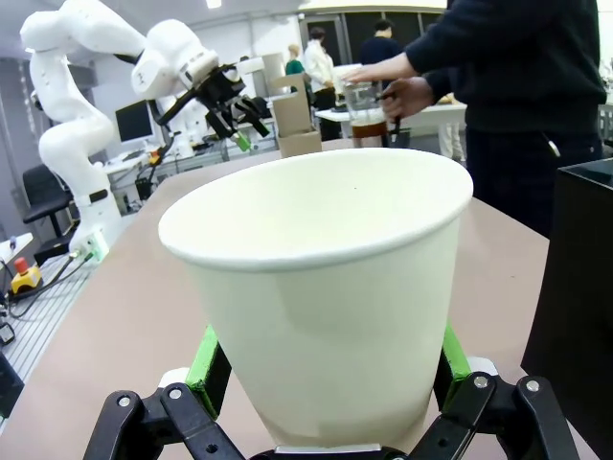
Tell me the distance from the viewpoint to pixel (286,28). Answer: About 5.637 m.
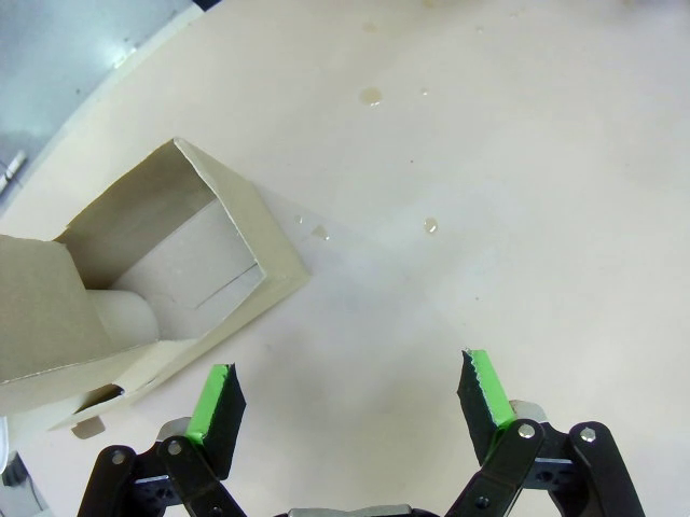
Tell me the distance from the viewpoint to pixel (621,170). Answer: About 0.219 m.
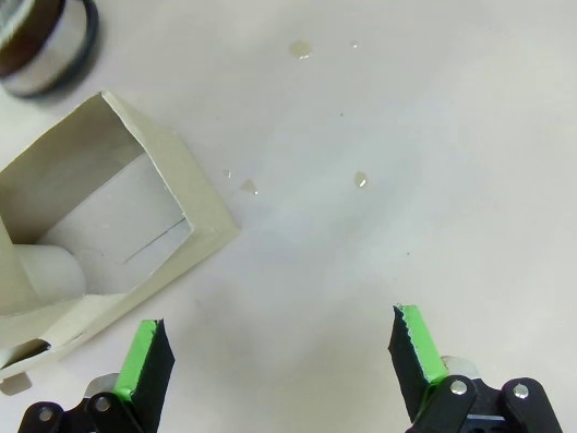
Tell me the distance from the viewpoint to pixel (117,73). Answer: About 0.263 m.
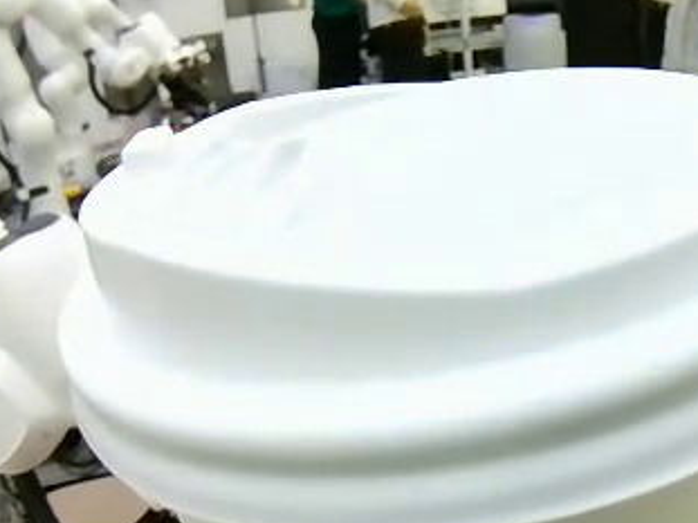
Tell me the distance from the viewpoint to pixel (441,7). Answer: About 4.848 m.
